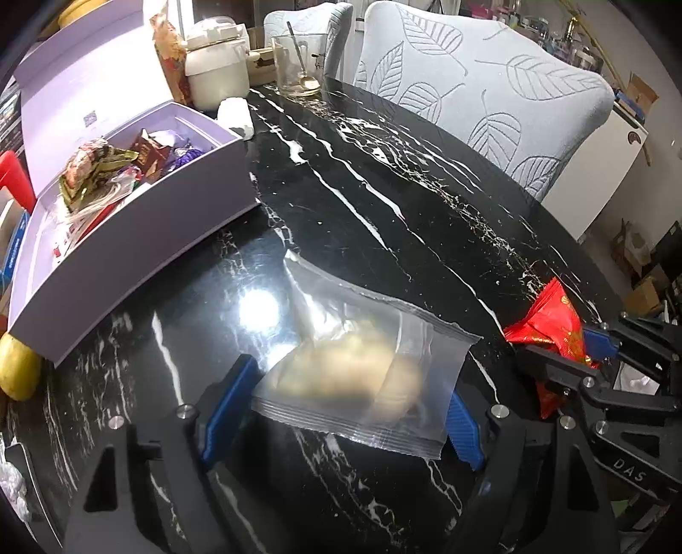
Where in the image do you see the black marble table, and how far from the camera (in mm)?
[384, 205], 191 mm

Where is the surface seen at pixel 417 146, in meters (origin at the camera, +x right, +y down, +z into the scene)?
(0.085, -0.155, 0.249)

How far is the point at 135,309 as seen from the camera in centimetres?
13.7

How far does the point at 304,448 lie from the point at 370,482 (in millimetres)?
36

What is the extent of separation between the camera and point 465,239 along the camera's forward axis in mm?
177

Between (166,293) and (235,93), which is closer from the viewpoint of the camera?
(166,293)

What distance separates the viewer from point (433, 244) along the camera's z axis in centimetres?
17.2

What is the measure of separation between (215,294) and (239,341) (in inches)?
1.41

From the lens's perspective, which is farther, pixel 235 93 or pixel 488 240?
pixel 235 93

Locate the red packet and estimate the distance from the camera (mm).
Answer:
(554,333), 105 mm

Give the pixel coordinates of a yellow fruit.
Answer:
(17, 371)

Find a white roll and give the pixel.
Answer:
(235,115)

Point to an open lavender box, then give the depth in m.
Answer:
(141,222), 0.122 m

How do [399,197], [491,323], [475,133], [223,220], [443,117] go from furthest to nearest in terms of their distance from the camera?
1. [443,117]
2. [475,133]
3. [399,197]
4. [223,220]
5. [491,323]

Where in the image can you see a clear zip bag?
(362, 362)

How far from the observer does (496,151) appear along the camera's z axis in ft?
0.889

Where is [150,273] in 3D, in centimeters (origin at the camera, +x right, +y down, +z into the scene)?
(-13.2, -1.0, 14.8)

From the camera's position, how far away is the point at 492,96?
0.790 feet

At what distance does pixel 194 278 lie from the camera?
0.497ft

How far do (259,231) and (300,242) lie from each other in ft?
0.102

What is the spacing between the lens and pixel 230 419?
7.7cm

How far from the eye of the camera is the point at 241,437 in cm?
10.6

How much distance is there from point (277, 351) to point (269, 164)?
0.173 m
